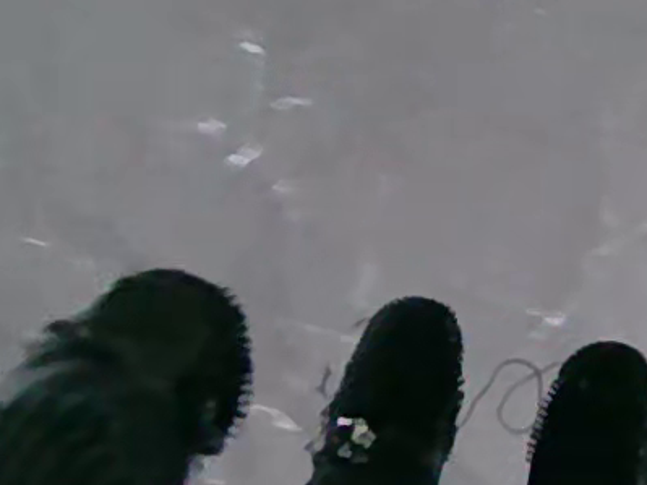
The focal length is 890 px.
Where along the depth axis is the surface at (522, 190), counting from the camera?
47.4 cm.
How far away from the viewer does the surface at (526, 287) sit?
47.9 cm.
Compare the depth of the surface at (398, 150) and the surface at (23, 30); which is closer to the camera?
The surface at (398, 150).
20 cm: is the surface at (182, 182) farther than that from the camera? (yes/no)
Yes.
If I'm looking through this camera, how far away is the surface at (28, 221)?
64.7 cm.
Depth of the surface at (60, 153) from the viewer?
62.5 cm.
